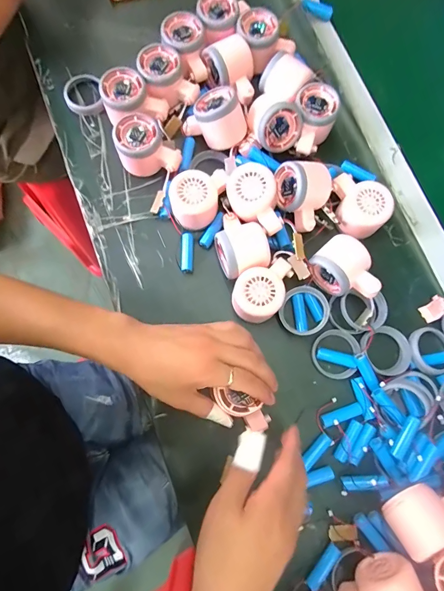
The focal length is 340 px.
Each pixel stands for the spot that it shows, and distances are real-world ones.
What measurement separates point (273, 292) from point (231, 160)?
0.636ft

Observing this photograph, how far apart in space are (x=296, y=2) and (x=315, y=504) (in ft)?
2.239

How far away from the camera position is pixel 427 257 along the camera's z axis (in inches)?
17.78

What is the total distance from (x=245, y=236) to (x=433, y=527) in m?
0.369

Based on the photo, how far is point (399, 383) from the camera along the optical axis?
1.279ft

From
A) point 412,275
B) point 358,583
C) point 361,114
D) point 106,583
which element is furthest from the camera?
point 106,583

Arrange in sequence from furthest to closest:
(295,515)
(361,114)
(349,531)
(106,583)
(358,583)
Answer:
(106,583) → (361,114) → (349,531) → (358,583) → (295,515)

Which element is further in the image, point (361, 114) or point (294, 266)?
point (361, 114)

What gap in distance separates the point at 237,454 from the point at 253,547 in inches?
2.86

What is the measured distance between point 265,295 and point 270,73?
296 mm

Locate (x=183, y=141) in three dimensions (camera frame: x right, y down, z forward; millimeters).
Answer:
(-52, -208, 466)

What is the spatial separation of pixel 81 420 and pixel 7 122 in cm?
52.6

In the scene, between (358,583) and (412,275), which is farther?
(412,275)

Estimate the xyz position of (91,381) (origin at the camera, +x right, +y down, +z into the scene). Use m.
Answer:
(-0.207, 0.137, 0.532)

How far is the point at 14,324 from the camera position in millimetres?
348

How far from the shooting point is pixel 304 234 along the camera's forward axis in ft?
1.436

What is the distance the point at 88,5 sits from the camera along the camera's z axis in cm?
53.2

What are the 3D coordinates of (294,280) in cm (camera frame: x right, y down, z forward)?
(8.9, -1.9, 41.4)

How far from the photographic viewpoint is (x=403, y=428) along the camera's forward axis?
377mm

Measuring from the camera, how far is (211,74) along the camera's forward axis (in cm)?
47.4

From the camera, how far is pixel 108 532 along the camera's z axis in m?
0.457

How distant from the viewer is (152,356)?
32.4 centimetres

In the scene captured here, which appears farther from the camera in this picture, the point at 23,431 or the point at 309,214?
the point at 309,214
